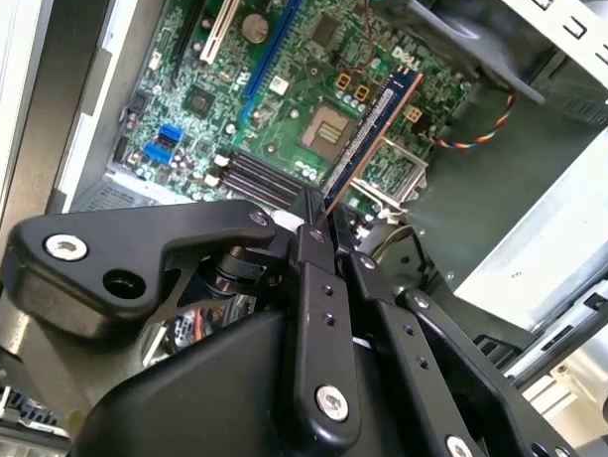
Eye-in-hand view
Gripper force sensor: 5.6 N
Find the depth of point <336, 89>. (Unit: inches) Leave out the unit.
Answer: 13.0
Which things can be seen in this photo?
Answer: A black gripper, a memory module, a green motherboard, black memory slots, a long blue slot, a round coin-like battery, coloured wires and metal case panels are in view.
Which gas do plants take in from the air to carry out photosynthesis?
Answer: Plants take in carbon dioxide for photosynthesis.
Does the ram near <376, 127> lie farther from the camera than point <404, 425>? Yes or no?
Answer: yes
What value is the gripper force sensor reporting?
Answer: The gripper force sensor is reporting 5.6 N.
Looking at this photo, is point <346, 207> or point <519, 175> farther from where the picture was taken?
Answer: point <346, 207>
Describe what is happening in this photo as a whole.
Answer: A black robotic gripper reaches into an open computer case and holds a memory module between its fingers. Below it is a green circuit board with slots, connectors and a square socket. Metal case panels and a few coloured wires surround the board.
